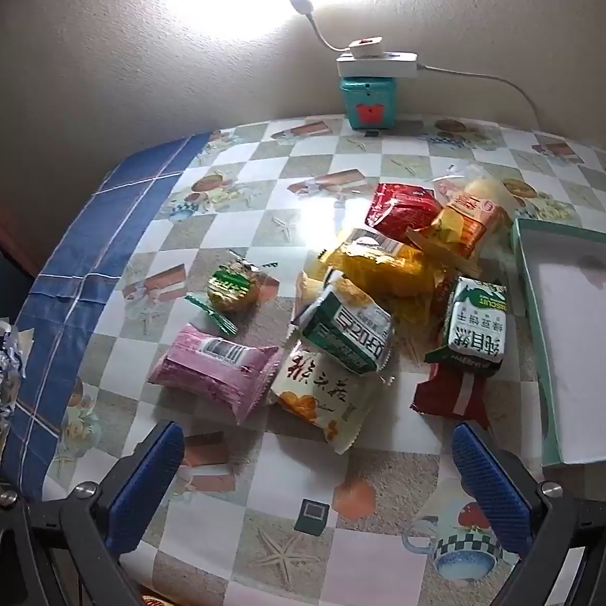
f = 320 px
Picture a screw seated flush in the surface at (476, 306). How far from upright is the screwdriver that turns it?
around 6°
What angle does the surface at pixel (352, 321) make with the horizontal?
around 43°
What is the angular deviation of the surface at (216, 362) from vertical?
around 85°
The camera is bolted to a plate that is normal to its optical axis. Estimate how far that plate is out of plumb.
around 55°
